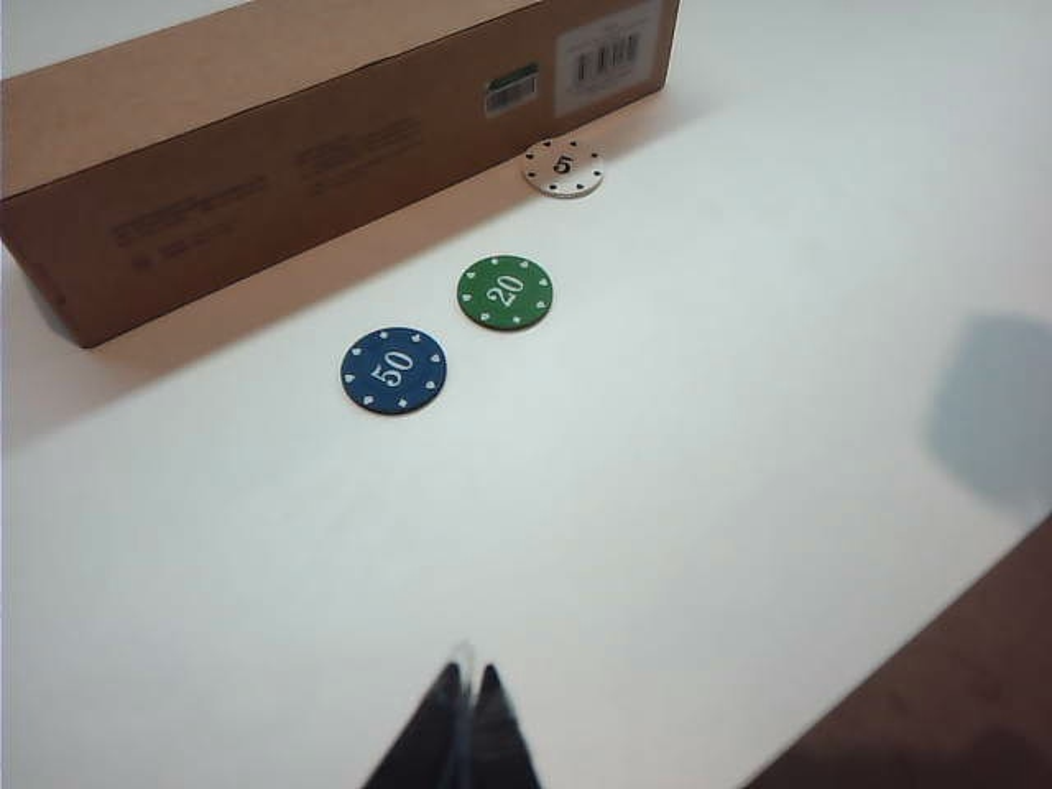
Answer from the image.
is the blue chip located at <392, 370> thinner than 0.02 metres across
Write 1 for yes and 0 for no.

0

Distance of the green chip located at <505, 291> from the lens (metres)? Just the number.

0.297

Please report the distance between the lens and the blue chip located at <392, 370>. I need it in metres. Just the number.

0.273

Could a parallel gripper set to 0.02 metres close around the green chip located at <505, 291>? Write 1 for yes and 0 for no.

0

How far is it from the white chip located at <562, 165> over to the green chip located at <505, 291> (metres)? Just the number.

0.081

